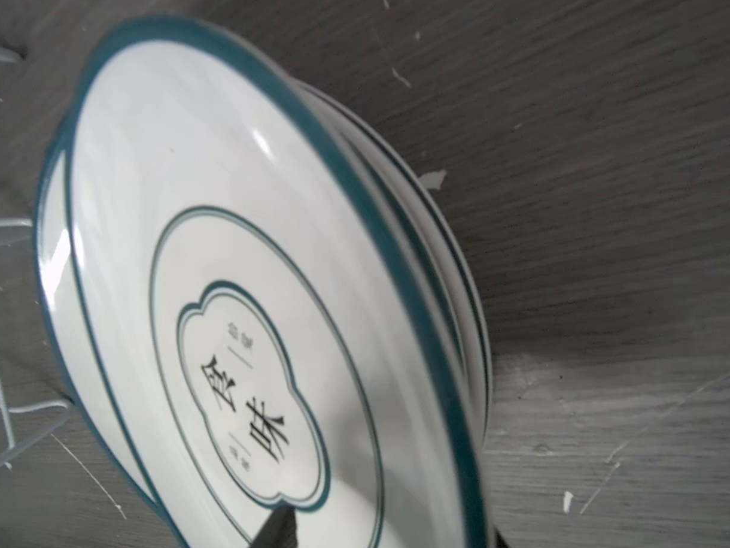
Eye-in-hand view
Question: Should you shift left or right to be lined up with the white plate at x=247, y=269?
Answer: left

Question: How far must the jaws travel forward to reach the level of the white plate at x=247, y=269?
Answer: 3.1 cm

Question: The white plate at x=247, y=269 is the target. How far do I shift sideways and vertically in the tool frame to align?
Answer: left 3.5 cm; up 4.8 cm

